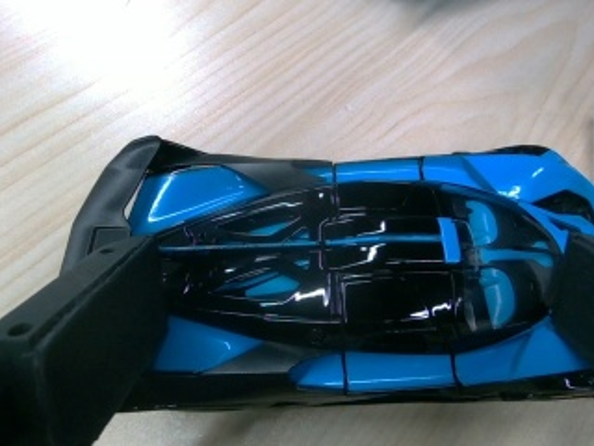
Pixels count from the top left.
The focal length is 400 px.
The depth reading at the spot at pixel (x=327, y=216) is 10 centimetres.
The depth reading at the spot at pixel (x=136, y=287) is 8 centimetres.
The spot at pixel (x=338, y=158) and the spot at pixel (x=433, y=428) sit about 9 centimetres from each other.
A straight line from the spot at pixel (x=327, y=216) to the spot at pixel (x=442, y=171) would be 4 centimetres long.
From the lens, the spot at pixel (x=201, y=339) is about 9 centimetres away.
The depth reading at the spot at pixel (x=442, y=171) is 11 centimetres.
